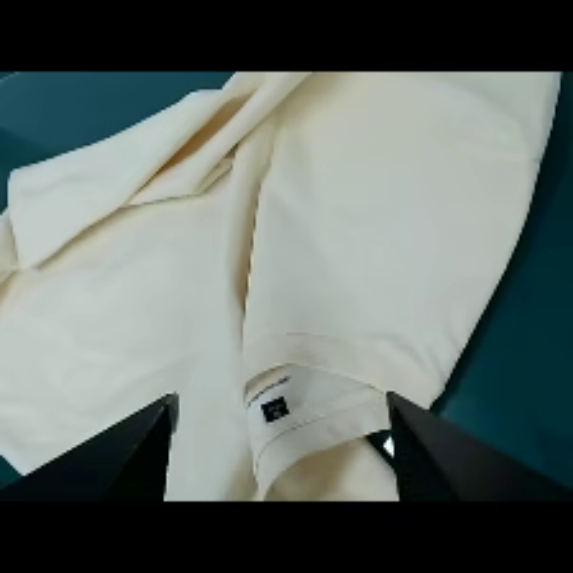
Is pixel <494, 464> more in the foreground than pixel <157, 428>? Answer yes or no. Answer: yes
Work out how far pixel <461, 464> is from the camera's viewpoint. Report lengths in inches. Tell me briefly. Answer: Pixel <461, 464> lies at roughly 4.6 inches from the camera.
What's the camera depth reading for pixel <415, 436>, in inches? Tell me briefly. Answer: Pixel <415, 436> appears at a camera distance of 5.4 inches.
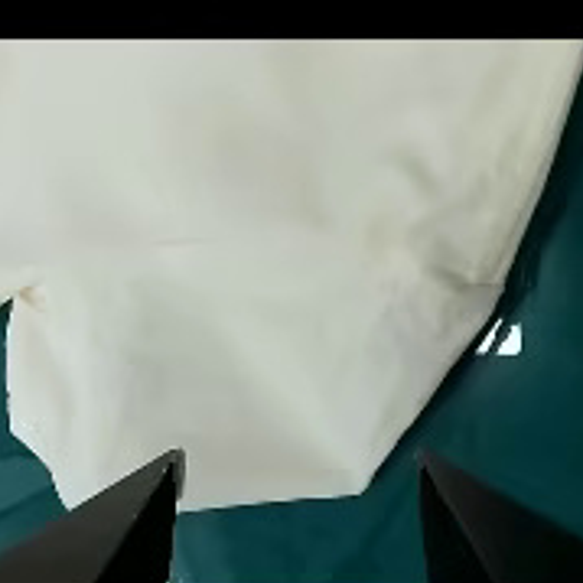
Is pixel <258, 99> more in the foreground than pixel <83, 213>? Answer yes or no. Answer: yes
Work out how far pixel <412, 83> is from the camera's viewpoint. Report lengths in inches. Tell me briefly. Answer: Pixel <412, 83> lies at roughly 8.5 inches from the camera.
What's the camera depth reading for pixel <408, 359>, in inches? Tell me briefly. Answer: Pixel <408, 359> appears at a camera distance of 9.4 inches.
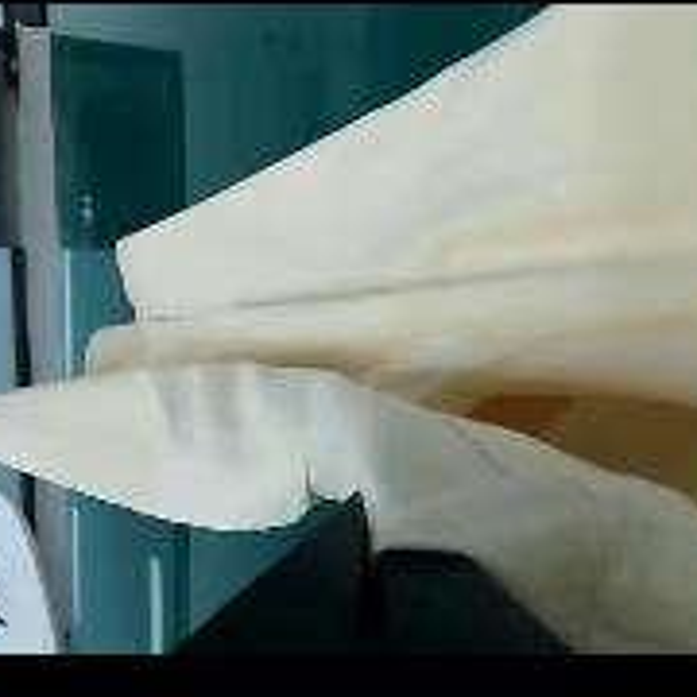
Is pixel <234, 625> more in the foreground than pixel <319, 547>? Answer yes or no. Answer: yes
Work out how far pixel <447, 590> is from the camera's viewpoint. Report lengths in inches. Tell me briefly. Answer: Pixel <447, 590> lies at roughly 4.7 inches from the camera.
What's the camera depth reading for pixel <292, 606>, in inches? Tell me briefly. Answer: Pixel <292, 606> appears at a camera distance of 4.6 inches.
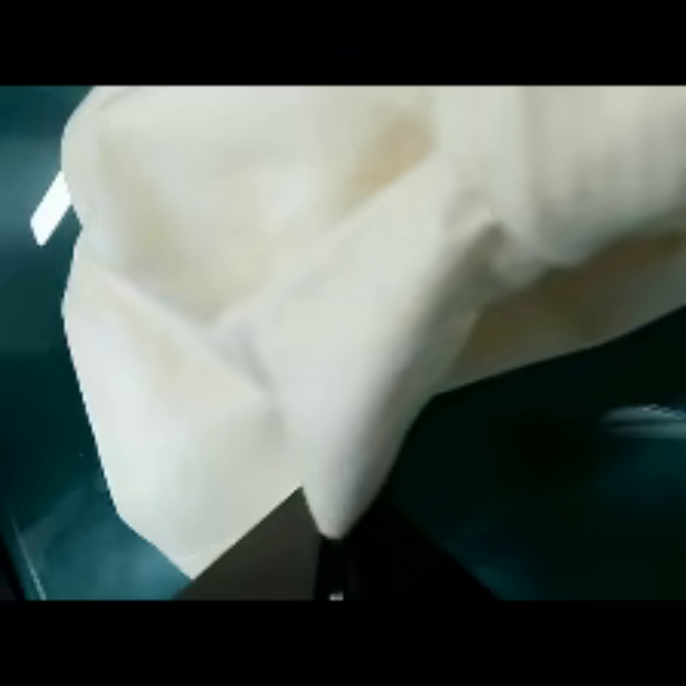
Is pixel <647, 454> more in the foreground than pixel <424, 494>? Answer yes or no. Answer: yes
Work out how far pixel <672, 347> is from the camera's viewpoint. Report lengths in inches. Tell me briefly. Answer: Pixel <672, 347> lies at roughly 5.4 inches from the camera.
What's the camera depth reading for pixel <519, 424>, in inches? Tell me briefly. Answer: Pixel <519, 424> appears at a camera distance of 6.4 inches.
